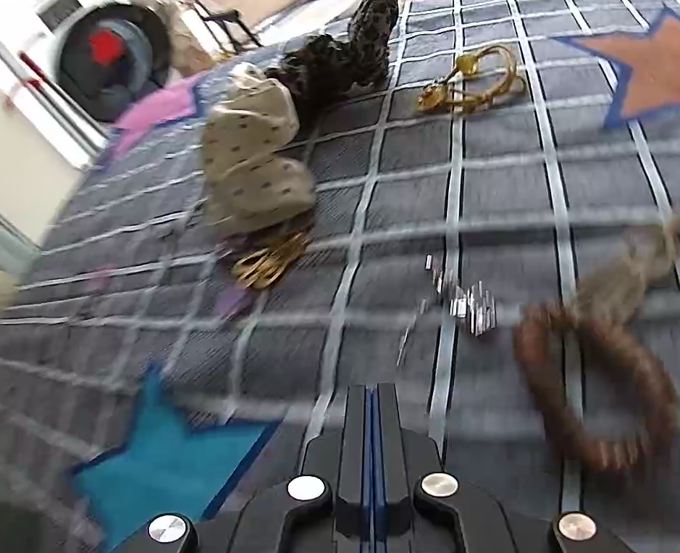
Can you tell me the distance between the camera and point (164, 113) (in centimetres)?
43.0

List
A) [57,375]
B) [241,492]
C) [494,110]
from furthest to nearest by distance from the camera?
[57,375]
[494,110]
[241,492]

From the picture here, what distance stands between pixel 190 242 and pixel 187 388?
98mm

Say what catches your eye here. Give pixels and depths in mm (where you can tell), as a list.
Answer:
- gold chain (476, 90)
- cream dotted scrunchie (251, 169): 208 mm
- leopard scrunchie (349, 46): 226 mm
- brown bead bracelet (595, 387)

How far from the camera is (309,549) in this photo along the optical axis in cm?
6.5

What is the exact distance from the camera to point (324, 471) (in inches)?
3.37

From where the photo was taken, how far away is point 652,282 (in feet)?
0.404

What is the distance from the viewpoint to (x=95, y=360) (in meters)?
0.234

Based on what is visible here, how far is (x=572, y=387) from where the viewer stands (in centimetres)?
11.9

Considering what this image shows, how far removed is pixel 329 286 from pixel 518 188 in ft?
0.290

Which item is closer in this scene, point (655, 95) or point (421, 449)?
point (421, 449)

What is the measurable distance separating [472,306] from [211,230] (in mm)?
160

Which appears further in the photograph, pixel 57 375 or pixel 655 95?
pixel 57 375

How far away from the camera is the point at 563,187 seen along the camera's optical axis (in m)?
0.161

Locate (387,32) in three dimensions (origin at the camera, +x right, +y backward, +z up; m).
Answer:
(0.026, -0.228, 0.140)

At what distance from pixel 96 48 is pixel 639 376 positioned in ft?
5.896

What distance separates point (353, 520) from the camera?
0.070 m

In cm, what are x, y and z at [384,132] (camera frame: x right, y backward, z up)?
(2.3, -23.0, 7.7)
